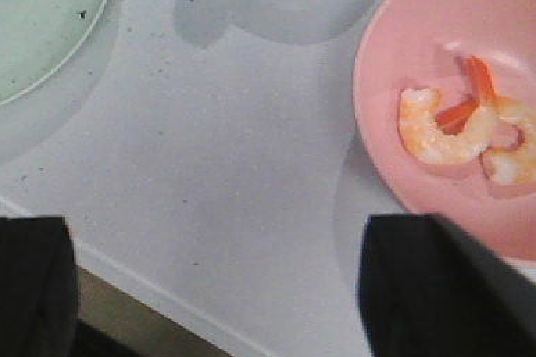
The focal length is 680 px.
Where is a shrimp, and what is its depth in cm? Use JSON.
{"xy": [525, 164], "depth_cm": 30.8}
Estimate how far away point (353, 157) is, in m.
0.329
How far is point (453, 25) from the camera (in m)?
0.318
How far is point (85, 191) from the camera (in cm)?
32.7
